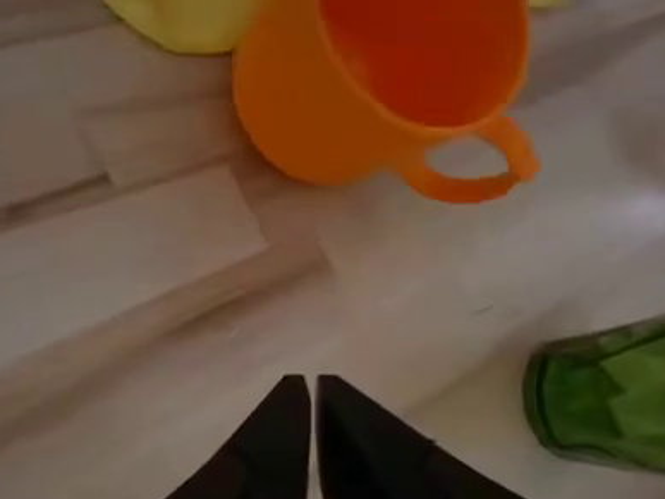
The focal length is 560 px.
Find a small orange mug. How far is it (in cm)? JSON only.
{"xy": [375, 76], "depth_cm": 25.0}
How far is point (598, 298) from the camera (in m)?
0.32
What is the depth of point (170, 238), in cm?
22.7
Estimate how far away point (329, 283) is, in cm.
25.2
